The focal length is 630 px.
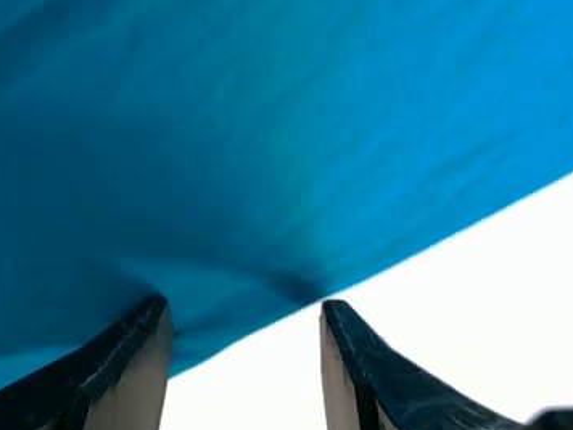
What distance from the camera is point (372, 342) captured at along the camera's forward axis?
110 mm

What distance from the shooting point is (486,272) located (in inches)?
7.44

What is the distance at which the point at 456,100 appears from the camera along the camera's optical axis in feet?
0.452

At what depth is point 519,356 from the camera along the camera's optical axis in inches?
9.84

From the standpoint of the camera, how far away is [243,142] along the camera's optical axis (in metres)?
0.129

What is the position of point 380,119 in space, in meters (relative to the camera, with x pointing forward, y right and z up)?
(0.135, 0.020, 0.020)

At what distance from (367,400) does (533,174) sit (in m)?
0.098

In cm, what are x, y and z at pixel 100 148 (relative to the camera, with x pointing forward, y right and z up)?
(12.2, -3.6, 1.3)

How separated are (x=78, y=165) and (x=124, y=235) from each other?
0.068ft

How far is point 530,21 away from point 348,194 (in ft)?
0.169

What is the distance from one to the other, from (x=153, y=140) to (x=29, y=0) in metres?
0.034

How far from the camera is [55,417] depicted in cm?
7.6

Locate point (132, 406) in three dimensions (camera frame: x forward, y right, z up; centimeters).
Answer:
(11.5, -2.9, -3.6)

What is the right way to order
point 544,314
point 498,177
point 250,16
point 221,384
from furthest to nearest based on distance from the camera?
point 544,314
point 221,384
point 498,177
point 250,16

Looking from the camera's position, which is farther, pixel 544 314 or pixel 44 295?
pixel 544 314

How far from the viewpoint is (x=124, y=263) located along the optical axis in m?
0.141

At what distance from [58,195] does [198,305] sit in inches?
1.84

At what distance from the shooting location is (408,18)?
0.122 m

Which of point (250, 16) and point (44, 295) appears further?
point (44, 295)

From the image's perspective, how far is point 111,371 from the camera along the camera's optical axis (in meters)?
0.100

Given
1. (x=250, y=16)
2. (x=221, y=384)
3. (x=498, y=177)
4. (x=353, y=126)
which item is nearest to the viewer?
(x=250, y=16)

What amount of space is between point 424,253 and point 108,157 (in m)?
0.088

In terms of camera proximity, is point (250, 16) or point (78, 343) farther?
point (78, 343)
